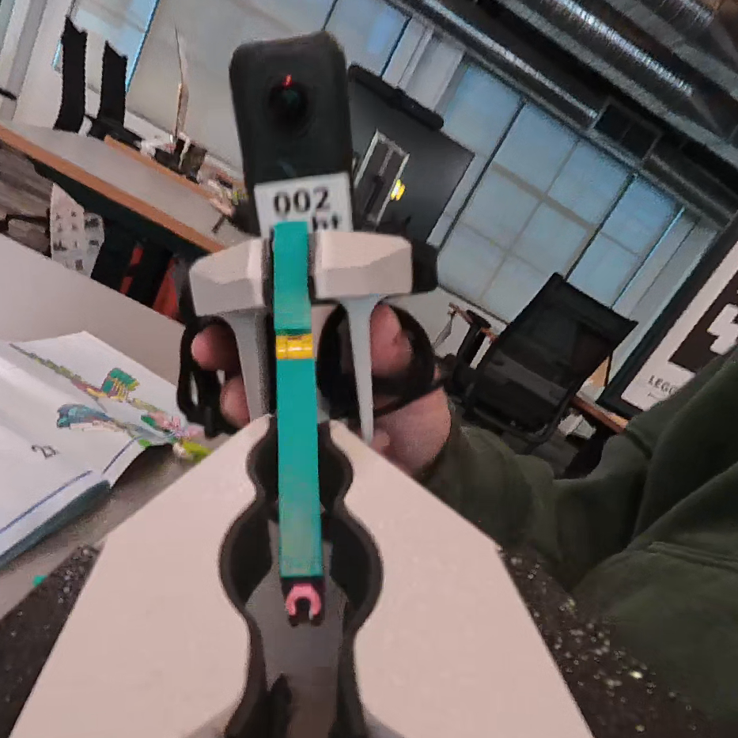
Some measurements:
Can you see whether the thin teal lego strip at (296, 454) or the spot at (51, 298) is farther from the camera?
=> the spot at (51, 298)
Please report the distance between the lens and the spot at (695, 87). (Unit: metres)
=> about 5.572 m
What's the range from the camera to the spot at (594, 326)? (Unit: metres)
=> about 2.940 m
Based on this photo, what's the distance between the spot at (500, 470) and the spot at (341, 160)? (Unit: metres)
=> about 0.177 m
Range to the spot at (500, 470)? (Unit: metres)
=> about 0.351 m
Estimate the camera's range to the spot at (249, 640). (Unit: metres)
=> about 0.073 m
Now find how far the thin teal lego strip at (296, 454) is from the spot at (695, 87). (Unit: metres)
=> about 6.274 m
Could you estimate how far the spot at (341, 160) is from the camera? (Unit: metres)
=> about 0.279 m
